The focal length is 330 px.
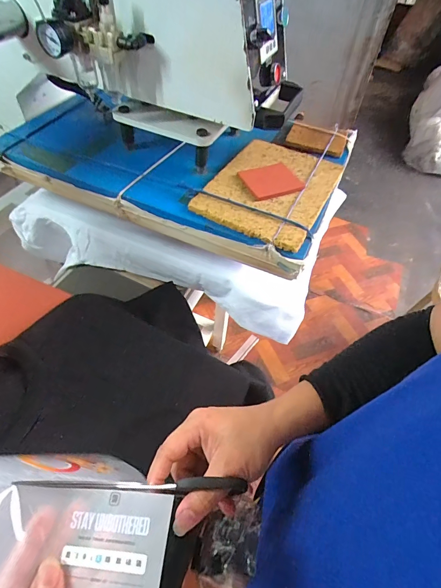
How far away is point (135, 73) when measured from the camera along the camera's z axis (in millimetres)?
525

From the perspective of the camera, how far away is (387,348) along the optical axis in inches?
14.12

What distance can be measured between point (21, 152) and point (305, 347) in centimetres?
139.0

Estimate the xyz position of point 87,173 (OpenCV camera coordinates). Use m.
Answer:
(-0.234, -0.211, 0.580)

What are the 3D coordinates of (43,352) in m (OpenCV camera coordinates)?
(-0.256, 0.085, 0.479)

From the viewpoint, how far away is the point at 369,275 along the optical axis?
6.471 feet

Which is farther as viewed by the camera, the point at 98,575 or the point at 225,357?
the point at 225,357

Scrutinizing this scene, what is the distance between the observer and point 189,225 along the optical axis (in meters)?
0.531

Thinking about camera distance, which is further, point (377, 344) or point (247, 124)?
point (247, 124)

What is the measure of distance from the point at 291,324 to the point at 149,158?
1.301 ft

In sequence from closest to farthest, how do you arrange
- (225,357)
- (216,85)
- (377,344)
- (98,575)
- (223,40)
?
(98,575), (377,344), (223,40), (216,85), (225,357)

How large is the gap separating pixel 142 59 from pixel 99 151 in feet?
0.583

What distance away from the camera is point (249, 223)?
0.510 m

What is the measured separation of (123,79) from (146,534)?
0.615m

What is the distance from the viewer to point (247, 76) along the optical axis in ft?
1.490

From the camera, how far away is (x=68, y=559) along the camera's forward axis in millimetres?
235

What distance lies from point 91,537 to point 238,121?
1.726 feet

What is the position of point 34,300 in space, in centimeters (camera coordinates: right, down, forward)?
(-31.6, 1.1, 56.0)

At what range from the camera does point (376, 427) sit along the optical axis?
253 mm

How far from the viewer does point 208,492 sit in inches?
10.87

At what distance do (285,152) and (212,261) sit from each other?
10.14 inches

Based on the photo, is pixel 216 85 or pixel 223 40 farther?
pixel 216 85

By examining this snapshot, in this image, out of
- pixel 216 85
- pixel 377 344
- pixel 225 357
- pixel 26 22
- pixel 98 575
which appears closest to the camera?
pixel 98 575
